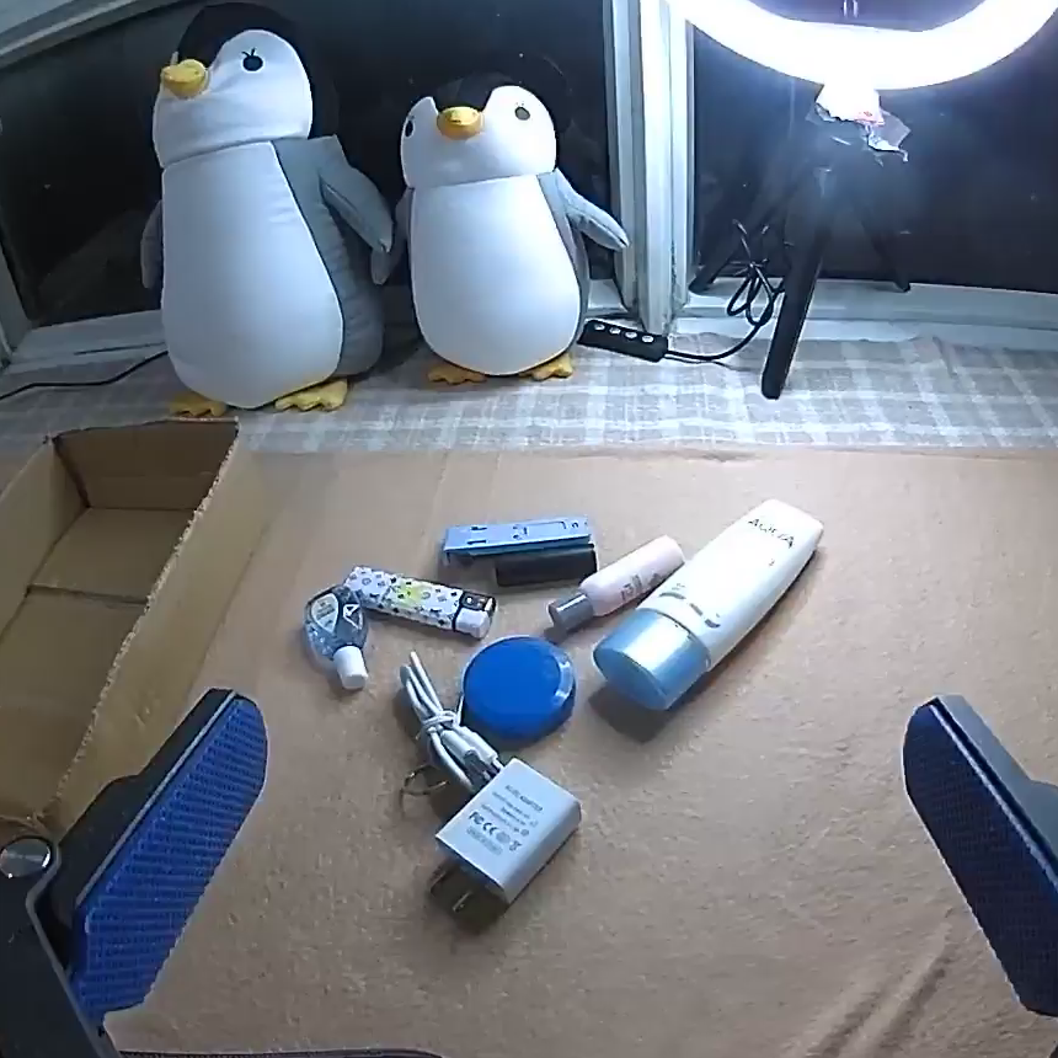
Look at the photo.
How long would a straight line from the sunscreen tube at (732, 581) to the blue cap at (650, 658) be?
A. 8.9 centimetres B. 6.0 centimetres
B
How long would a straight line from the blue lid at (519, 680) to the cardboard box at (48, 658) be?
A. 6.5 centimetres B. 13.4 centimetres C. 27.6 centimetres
C
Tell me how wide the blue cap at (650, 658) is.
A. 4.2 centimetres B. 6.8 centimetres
A
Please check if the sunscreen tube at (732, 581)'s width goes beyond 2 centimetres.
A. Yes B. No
A
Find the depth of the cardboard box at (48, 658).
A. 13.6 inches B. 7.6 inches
A
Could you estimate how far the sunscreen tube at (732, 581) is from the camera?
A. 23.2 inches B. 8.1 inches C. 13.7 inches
C
